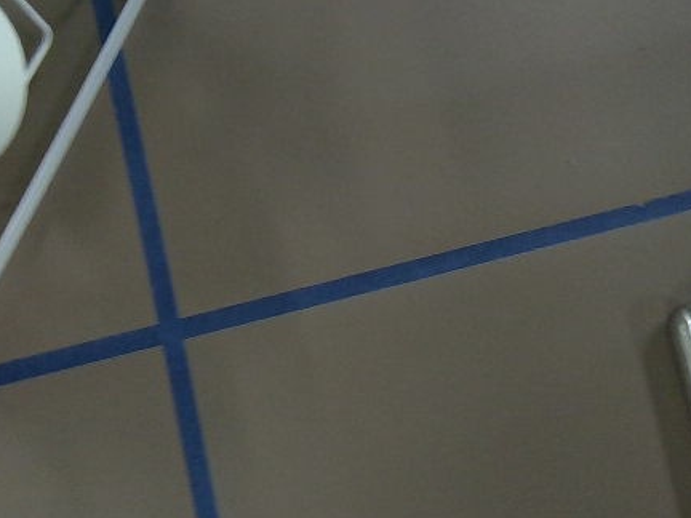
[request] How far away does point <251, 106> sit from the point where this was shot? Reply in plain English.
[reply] The camera is separated from point <251, 106> by 36.0 centimeters.
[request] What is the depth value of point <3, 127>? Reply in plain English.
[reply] The distance between the lens and point <3, 127> is 26.1 centimeters.
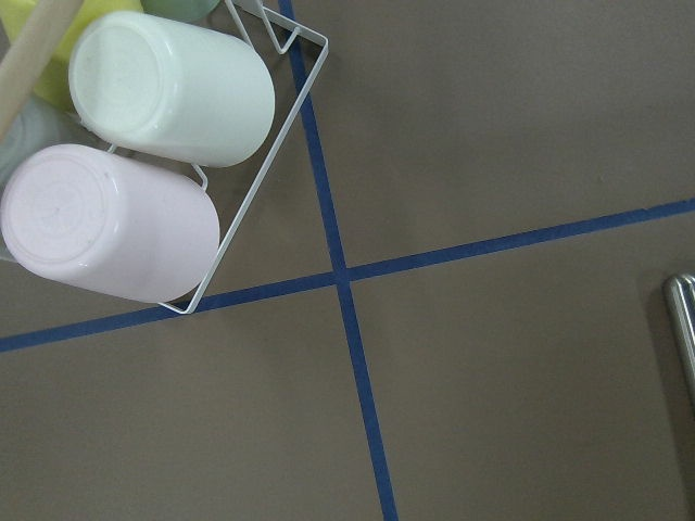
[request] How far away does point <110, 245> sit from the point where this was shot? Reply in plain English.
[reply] The camera is separated from point <110, 245> by 20.6 centimeters.
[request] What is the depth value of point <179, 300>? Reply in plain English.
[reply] The distance between the lens and point <179, 300> is 36.1 centimeters.
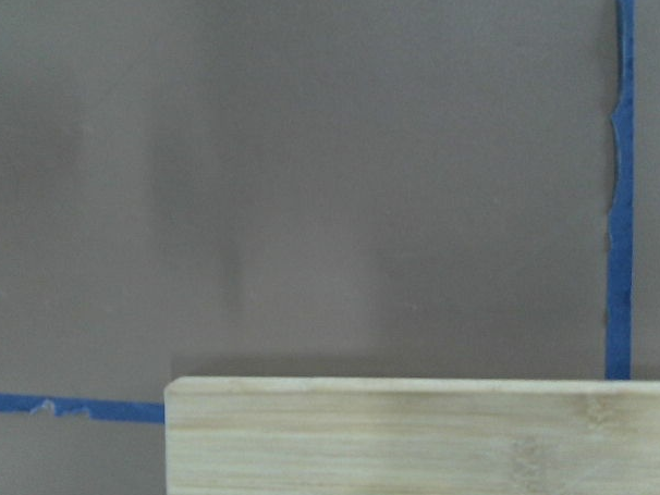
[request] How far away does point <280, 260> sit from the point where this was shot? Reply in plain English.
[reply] The camera is separated from point <280, 260> by 24.5 centimeters.
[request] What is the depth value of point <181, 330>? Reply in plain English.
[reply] The distance between the lens and point <181, 330> is 25.3 centimeters.
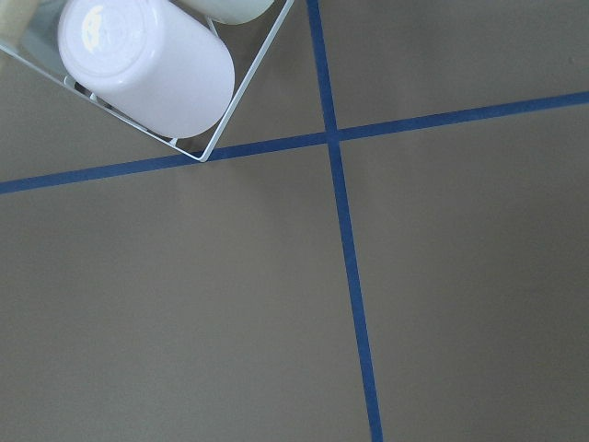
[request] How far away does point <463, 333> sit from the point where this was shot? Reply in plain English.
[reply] The camera is separated from point <463, 333> by 36.0 centimeters.
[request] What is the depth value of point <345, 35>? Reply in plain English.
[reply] The distance between the lens and point <345, 35> is 35.9 centimeters.
